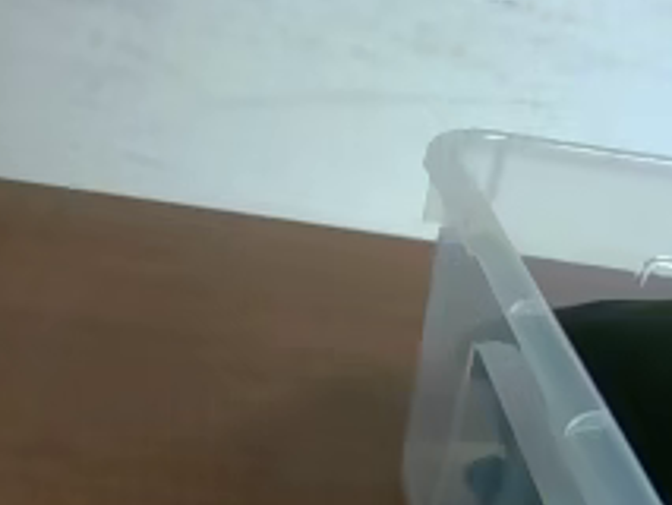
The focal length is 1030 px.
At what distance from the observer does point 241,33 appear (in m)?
0.60

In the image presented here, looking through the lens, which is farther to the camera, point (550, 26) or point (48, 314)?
point (550, 26)

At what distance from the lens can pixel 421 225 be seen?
0.65 meters

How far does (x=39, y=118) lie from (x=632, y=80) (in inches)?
13.70

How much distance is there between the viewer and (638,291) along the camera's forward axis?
1.351ft

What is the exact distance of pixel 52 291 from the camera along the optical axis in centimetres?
50.5

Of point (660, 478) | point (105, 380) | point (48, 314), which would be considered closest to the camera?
point (660, 478)

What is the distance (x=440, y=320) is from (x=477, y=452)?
5.3 centimetres

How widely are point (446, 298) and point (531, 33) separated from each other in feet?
0.93

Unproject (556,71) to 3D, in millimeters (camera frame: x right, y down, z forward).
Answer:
(126, -103, 611)

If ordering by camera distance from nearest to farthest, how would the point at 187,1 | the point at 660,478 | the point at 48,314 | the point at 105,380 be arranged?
the point at 660,478 < the point at 105,380 < the point at 48,314 < the point at 187,1

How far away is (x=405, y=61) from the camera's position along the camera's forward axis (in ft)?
1.99

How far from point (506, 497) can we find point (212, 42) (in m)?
0.35

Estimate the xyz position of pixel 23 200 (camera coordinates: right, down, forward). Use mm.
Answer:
(-184, -30, 599)

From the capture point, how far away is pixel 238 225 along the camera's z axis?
24.38 inches

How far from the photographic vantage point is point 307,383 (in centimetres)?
47.0

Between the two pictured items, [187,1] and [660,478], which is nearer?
[660,478]

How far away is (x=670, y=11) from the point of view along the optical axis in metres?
0.60

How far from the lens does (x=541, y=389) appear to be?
9.40 inches

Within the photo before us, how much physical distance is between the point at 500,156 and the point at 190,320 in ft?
0.63

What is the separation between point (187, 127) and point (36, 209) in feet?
0.33

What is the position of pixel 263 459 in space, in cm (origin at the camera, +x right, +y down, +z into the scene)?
(-3.0, 8.4, 41.0)
